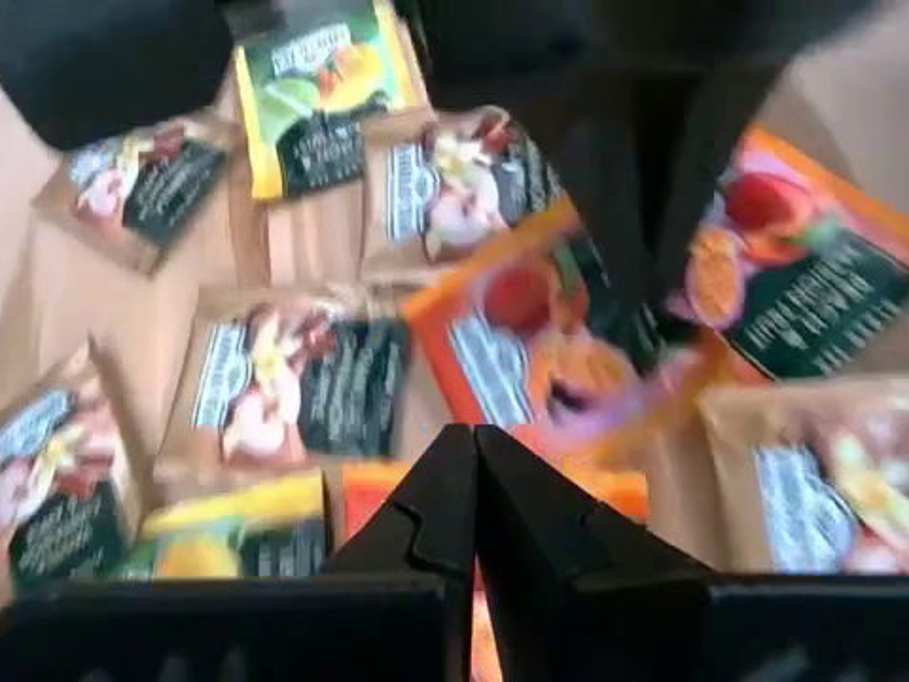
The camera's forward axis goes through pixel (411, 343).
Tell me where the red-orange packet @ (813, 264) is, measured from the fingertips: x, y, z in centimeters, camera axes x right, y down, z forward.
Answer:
(9.3, -3.9, 5.1)
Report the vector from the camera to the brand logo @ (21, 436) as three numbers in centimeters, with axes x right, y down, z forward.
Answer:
(-13.7, 3.3, 20.7)
